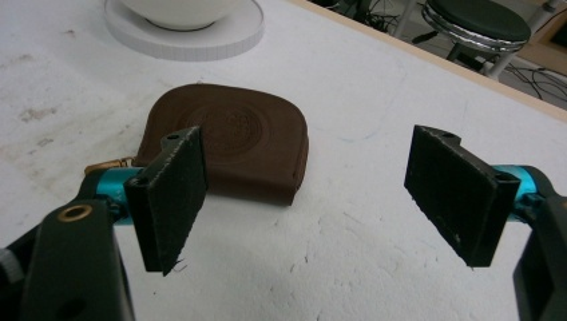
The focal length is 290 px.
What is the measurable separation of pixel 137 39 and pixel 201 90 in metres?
0.112

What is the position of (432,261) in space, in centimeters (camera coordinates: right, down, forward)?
(9.5, 6.5, 18.4)

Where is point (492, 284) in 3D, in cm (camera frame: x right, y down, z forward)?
(13.2, 7.8, 18.1)

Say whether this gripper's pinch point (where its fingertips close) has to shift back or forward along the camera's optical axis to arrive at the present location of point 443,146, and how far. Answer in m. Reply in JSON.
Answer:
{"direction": "back", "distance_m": 0.021}

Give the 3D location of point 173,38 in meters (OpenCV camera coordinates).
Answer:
(-0.104, -0.116, 0.274)

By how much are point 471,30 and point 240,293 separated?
0.975m

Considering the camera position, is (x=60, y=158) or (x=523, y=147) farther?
(x=523, y=147)

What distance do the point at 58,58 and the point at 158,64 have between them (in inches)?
3.22

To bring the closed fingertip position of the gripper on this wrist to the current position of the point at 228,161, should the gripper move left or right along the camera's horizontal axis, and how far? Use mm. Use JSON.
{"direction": "left", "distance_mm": 42}

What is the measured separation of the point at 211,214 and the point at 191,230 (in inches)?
0.60

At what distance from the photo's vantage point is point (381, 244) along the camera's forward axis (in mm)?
187

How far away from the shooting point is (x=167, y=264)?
0.079 m

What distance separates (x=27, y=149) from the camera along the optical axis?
18.8 cm

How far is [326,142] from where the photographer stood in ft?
0.779

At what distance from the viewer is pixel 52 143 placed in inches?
7.62

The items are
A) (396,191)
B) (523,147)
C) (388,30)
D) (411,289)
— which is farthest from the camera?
(388,30)

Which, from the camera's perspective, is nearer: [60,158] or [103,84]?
[60,158]

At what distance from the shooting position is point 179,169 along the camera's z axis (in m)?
0.087

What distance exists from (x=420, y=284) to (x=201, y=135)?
155 millimetres

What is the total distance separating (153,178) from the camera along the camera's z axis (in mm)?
73

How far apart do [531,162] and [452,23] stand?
0.742 meters

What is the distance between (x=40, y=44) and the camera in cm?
25.7

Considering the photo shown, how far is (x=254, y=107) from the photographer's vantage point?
0.207m

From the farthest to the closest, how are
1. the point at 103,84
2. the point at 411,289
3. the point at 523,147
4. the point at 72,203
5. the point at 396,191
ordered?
the point at 523,147, the point at 103,84, the point at 396,191, the point at 411,289, the point at 72,203

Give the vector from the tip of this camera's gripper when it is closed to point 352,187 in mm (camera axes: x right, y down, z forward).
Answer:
(41, 14, 99)

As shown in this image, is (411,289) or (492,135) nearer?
(411,289)

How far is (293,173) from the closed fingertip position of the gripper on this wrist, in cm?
6.7
